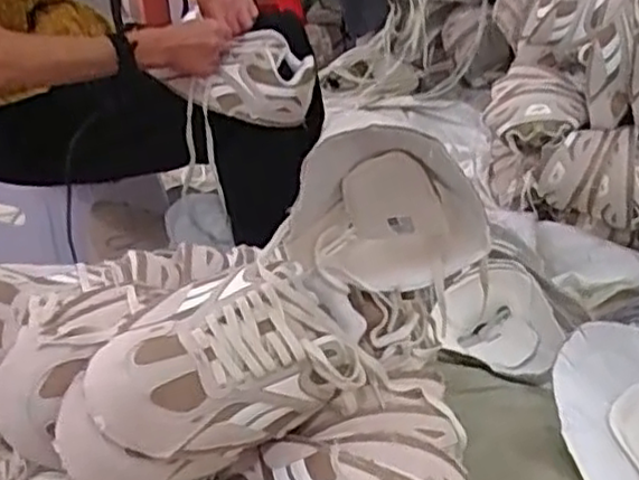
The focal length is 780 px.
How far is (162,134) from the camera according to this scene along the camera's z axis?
1.07 meters

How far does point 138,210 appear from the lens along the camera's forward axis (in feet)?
4.27

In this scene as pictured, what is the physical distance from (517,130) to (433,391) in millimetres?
663

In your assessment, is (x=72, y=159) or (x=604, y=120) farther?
(x=604, y=120)

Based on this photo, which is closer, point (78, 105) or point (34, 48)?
point (34, 48)

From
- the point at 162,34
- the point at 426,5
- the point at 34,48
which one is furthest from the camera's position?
the point at 426,5

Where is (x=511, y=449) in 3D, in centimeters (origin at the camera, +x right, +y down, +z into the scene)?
(19.2, 20.8, 77.2)

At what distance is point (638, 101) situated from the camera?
1.19m

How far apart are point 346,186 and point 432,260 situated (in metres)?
0.10

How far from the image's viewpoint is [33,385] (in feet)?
1.88

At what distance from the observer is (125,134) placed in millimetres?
1040

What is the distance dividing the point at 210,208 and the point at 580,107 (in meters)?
0.58

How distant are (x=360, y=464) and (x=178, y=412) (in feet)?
0.47

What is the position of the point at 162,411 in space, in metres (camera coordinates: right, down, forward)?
(-0.111, 0.121, 0.552)

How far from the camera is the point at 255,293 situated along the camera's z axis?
24.06 inches

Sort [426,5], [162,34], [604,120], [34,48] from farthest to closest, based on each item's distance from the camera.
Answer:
[426,5] → [604,120] → [162,34] → [34,48]

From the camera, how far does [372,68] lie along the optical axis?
1802mm

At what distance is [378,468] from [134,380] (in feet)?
0.63

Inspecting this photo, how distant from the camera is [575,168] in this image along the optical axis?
3.882ft

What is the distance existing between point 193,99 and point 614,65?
64.2 cm

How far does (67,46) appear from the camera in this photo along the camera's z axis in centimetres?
88.8

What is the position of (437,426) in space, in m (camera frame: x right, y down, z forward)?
(0.097, 0.155, 0.643)

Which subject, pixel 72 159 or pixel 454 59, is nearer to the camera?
pixel 72 159
